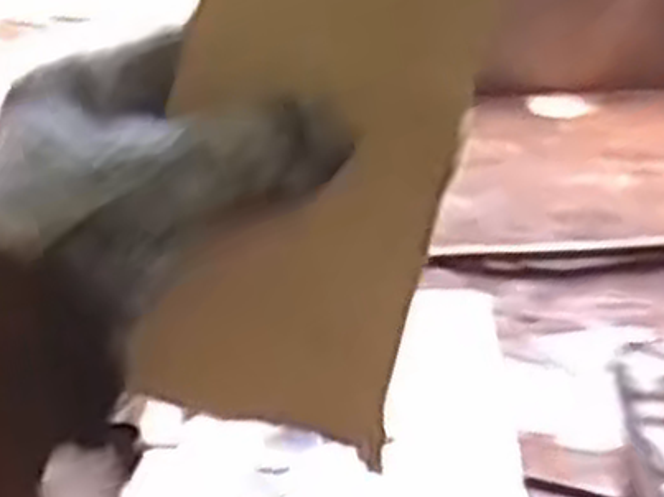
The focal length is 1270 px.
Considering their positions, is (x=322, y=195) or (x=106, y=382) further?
(x=322, y=195)

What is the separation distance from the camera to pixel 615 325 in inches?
70.16

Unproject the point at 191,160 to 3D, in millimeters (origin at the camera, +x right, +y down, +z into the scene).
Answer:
(-38, -24, 341)

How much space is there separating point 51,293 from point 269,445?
1.389 meters

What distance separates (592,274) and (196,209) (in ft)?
5.192

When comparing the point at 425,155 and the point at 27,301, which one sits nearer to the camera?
the point at 27,301

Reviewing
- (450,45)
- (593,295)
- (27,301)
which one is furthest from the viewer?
(593,295)

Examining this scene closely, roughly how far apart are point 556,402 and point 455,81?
1.416 metres

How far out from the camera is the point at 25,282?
32.3cm

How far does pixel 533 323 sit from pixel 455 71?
5.066 ft

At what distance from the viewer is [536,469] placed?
1.698 metres

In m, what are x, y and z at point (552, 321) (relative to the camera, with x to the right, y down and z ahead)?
(0.323, 0.106, 1.875)

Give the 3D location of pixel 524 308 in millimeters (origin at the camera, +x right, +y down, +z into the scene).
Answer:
(290, 90, 1931)

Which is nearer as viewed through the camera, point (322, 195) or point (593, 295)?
point (322, 195)

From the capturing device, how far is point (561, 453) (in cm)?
169.0

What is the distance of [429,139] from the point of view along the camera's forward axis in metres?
0.390

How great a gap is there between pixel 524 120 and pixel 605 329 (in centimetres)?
80.4

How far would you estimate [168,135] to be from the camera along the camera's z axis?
342 mm

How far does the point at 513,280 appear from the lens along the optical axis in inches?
78.16

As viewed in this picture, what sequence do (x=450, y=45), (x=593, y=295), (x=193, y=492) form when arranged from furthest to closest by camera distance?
(x=593, y=295) → (x=193, y=492) → (x=450, y=45)

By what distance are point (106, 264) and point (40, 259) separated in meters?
0.017

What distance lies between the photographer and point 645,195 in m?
2.156

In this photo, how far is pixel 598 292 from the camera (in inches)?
72.66
